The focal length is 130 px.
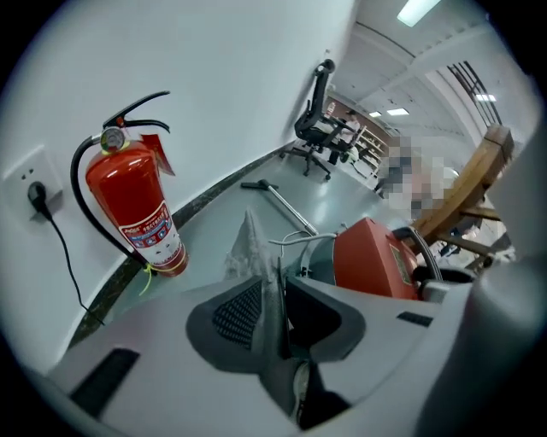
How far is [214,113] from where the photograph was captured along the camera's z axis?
13.67 inches

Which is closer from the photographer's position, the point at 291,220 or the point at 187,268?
the point at 187,268

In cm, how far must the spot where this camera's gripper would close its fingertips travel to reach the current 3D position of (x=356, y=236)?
11.8

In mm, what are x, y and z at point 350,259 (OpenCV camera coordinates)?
(98, 54, 144)

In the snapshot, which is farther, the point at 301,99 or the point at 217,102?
the point at 301,99

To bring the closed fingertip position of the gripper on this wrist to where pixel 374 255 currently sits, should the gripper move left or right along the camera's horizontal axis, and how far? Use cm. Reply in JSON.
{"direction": "right", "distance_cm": 10.4}

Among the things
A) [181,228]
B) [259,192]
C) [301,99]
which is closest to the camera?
[181,228]

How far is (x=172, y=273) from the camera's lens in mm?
320

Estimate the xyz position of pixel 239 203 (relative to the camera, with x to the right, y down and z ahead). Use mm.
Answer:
(-186, -71, 690)

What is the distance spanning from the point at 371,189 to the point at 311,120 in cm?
208.4

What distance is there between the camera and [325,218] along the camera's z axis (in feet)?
3.04

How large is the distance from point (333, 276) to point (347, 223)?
1.03 meters

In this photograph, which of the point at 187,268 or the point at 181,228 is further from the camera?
the point at 181,228

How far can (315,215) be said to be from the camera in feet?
2.98

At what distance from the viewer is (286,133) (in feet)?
4.33

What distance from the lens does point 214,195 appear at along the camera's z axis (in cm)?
63.3

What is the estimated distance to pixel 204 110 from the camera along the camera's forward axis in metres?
0.30

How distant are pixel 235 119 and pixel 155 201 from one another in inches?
18.82

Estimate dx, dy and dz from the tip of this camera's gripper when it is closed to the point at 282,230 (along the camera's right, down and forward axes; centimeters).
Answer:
(3.9, 1.9, 56.4)

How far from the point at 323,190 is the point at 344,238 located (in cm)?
117.9

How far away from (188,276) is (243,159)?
0.69 m

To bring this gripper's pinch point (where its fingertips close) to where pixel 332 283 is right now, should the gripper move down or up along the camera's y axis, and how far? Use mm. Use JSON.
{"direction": "down", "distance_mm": 33}

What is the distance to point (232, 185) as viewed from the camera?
768 mm

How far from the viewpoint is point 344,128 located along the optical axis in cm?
98.3

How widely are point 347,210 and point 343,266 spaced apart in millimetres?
1224

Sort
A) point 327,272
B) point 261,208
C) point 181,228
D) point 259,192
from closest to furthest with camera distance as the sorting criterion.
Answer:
point 327,272 → point 181,228 → point 261,208 → point 259,192

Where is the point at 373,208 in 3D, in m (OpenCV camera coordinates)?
(1.439, -0.112, 1.566)
